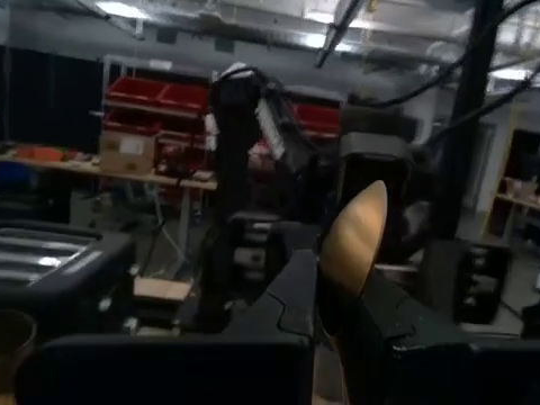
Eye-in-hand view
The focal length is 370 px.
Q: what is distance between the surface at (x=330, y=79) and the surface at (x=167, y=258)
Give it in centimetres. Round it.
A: 306 centimetres
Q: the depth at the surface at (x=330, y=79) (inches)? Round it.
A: 186 inches
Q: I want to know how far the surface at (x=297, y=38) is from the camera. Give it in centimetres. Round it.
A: 453 centimetres
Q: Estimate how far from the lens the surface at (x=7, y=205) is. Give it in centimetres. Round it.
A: 268 centimetres
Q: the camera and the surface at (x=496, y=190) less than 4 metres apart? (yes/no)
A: no
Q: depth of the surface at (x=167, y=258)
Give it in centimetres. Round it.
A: 326 centimetres
